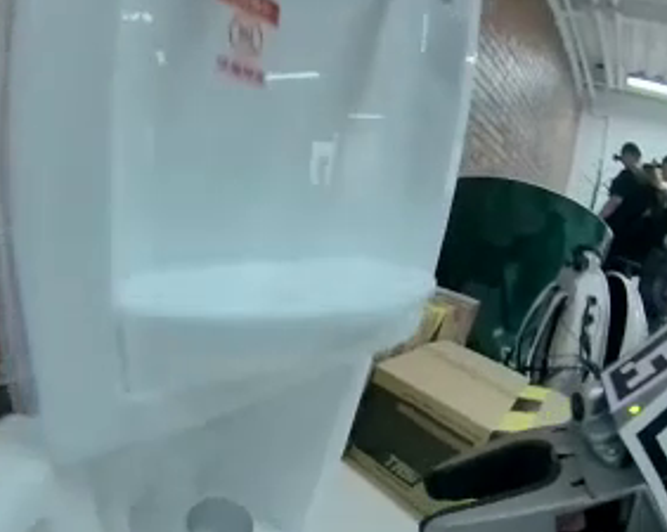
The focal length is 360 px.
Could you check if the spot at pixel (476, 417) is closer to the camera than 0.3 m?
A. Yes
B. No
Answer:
B
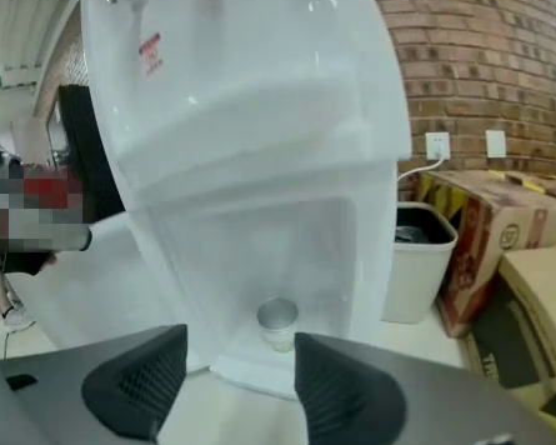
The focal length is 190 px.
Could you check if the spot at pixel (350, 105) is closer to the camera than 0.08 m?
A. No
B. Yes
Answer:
A
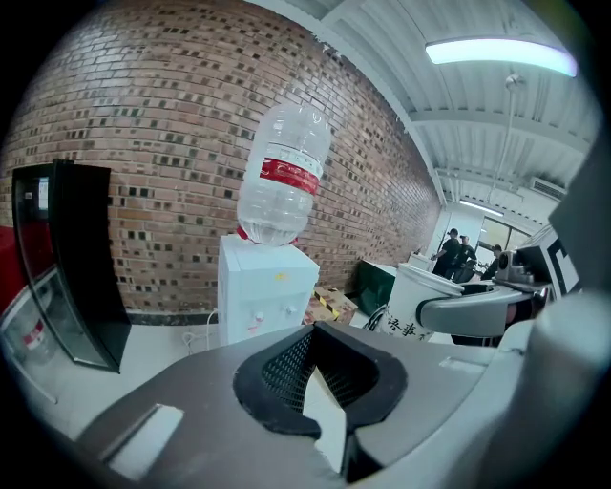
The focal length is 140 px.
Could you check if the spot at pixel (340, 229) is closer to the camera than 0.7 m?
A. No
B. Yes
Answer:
A
